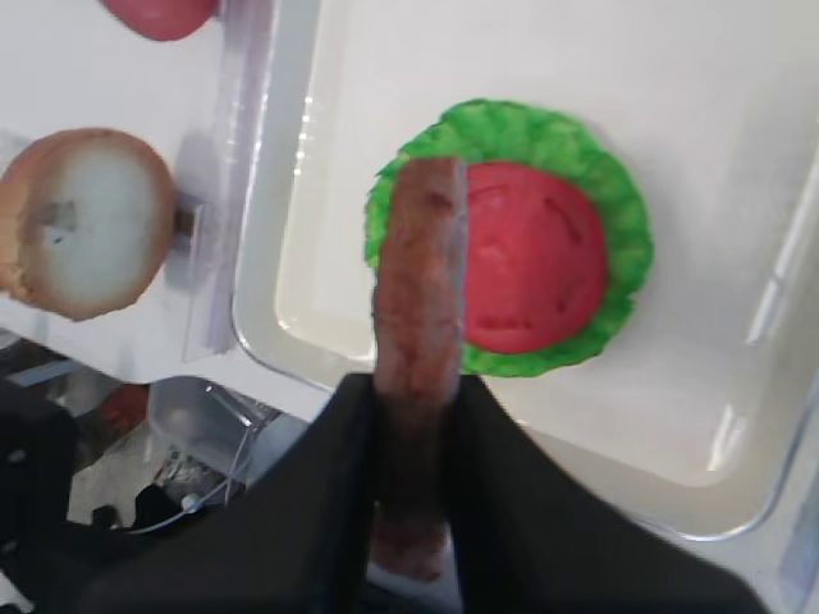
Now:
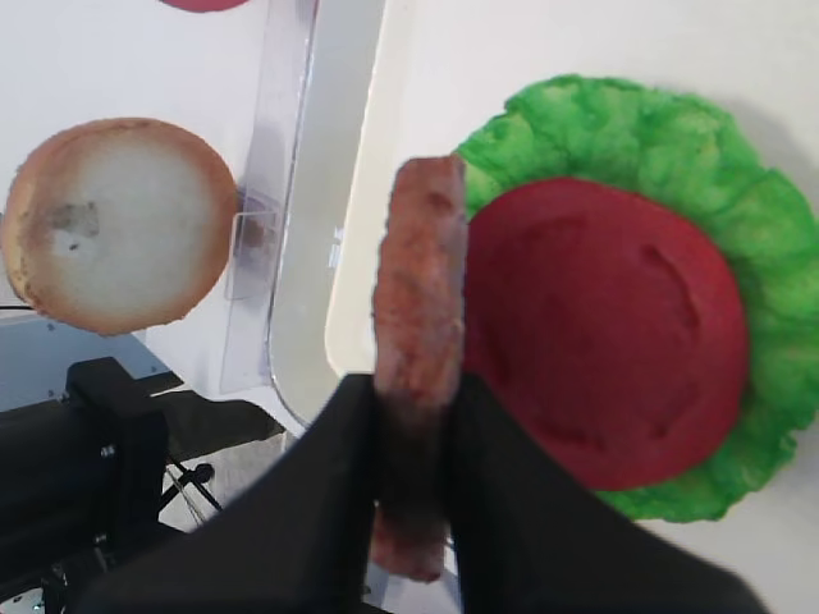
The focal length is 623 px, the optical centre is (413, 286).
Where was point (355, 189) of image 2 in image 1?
[296, 182]
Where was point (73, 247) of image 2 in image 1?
[57, 241]
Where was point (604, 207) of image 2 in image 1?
[517, 178]
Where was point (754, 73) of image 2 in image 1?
[585, 97]
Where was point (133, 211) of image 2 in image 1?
[102, 209]
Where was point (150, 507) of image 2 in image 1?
[56, 510]
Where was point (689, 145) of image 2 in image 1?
[558, 140]
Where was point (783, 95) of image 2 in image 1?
[602, 109]
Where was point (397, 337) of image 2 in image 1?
moved
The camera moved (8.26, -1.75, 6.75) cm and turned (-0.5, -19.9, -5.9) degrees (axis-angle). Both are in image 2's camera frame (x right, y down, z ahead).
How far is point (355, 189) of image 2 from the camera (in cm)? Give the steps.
Match in image 1: (296, 182)
Lens distortion: small
Corrected for the turn = (296, 182) rotated by (0.5, 19.9, 5.9) degrees = (526, 176)
Shift in x = 526 - 355 = 171 px
Pixels from centre = 526 - 413 = 113 px
Depth = (focal length * move right - pixels from centre * move ahead) / shift = (623 * 8.26 - 113 * 6.75) / 171 = (5145.98 - 762.75) / 171 = 4383.23 / 171 = 25.6 cm
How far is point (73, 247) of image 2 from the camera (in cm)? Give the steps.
Match in image 1: (57, 241)
Lens distortion: small
Corrected for the turn = (57, 241) rotated by (0.5, 19.9, 5.9) degrees = (310, 219)
Shift in x = 310 - 73 = 237 px
Pixels from centre = 310 - 413 = -103 px
Depth = (focal length * move right - pixels from centre * move ahead) / shift = (623 * 8.26 - (-103) * 6.75) / 237 = (5145.98 - (-695.25)) / 237 = 5841.23 / 237 = 24.6 cm
